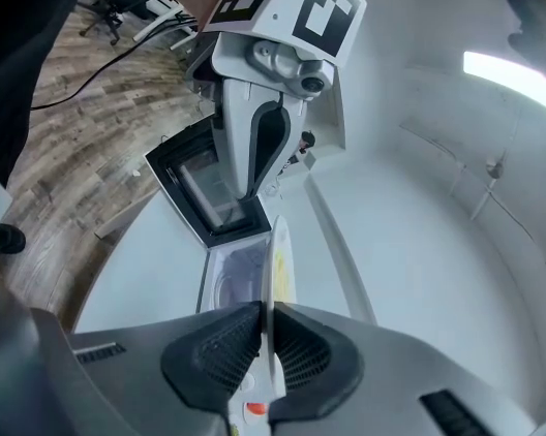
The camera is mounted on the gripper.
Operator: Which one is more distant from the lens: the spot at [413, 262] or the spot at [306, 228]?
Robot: The spot at [306, 228]
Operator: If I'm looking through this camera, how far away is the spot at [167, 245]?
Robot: 36.6 cm
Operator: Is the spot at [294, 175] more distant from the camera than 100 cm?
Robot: Yes
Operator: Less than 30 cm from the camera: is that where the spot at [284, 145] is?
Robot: Yes
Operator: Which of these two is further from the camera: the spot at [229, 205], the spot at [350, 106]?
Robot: The spot at [350, 106]
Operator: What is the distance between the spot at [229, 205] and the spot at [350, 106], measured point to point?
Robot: 254.4 cm
